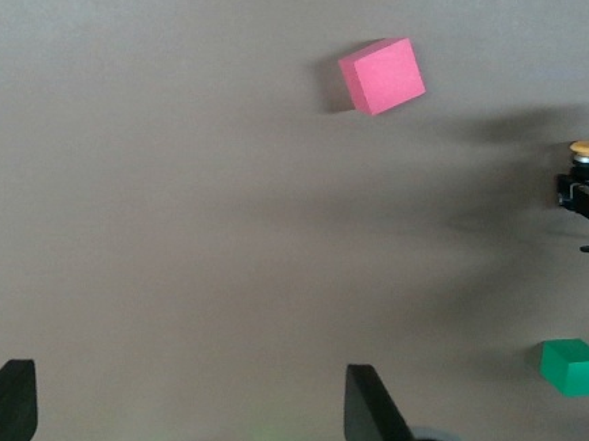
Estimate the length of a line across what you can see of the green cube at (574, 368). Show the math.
Physical span ≈ 7.0 cm
Edge pixels: (574, 339), (574, 395)
Span in pixels = 395 - 339 = 56 px
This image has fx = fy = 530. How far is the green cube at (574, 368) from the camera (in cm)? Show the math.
Depth = focal length * physical span / span in pixels = 530 * 7.0 / 56 = 66.2 cm
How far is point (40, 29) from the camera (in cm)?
55.9
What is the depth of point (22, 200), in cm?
61.1
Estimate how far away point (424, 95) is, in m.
0.594
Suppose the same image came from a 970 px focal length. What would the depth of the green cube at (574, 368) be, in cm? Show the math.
Depth = focal length * physical span / span in pixels = 970 * 7.0 / 56 = 121.2 cm
